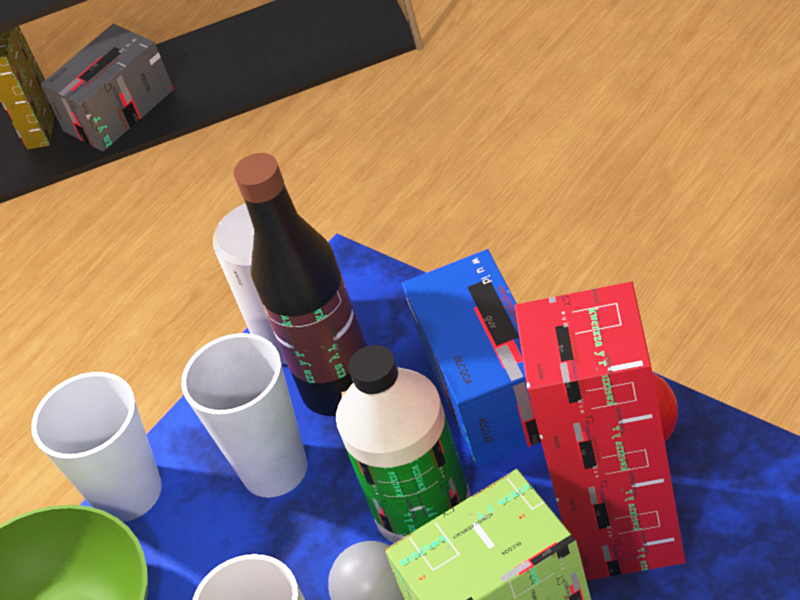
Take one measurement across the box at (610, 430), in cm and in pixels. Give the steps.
Actual size ~ 7.1 cm
Edge pixels: (542, 444), (660, 421)
Size in pixels = sqrt((660 - 542)**2 + (444 - 421)**2) = 120 px
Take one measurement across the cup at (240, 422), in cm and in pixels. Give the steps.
Actual size ~ 6.3 cm
Edge pixels: (214, 440), (288, 391)
Size in pixels = sqrt((288 - 214)**2 + (440 - 391)**2) = 89 px
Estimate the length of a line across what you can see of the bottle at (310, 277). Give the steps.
Actual size ~ 5.8 cm
Edge pixels: (260, 298), (338, 267)
Size in pixels = sqrt((338 - 260)**2 + (298 - 267)**2) = 84 px
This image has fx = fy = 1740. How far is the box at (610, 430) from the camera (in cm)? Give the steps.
Distance from the camera = focal length * actual size / size in pixels = 1740 * 7.1 / 120 = 103.0 cm
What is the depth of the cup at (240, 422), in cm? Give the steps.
Distance from the camera = focal length * actual size / size in pixels = 1740 * 6.3 / 89 = 123.2 cm
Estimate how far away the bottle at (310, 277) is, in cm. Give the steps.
Distance from the camera = focal length * actual size / size in pixels = 1740 * 5.8 / 84 = 120.1 cm
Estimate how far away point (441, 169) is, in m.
2.330
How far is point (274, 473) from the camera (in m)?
1.240
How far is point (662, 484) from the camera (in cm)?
108.6
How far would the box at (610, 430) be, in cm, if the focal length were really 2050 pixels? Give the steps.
Distance from the camera = focal length * actual size / size in pixels = 2050 * 7.1 / 120 = 121.3 cm
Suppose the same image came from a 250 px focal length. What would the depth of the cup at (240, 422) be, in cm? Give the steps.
Distance from the camera = focal length * actual size / size in pixels = 250 * 6.3 / 89 = 17.7 cm
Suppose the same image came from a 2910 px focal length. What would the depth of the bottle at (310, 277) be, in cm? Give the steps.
Distance from the camera = focal length * actual size / size in pixels = 2910 * 5.8 / 84 = 200.9 cm
